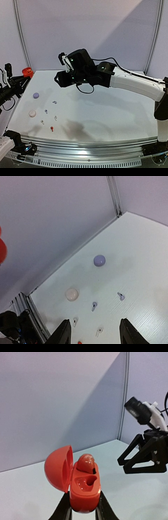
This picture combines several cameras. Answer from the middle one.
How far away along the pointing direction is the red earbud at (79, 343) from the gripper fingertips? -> approx. 12.9 cm
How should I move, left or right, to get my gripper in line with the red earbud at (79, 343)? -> left
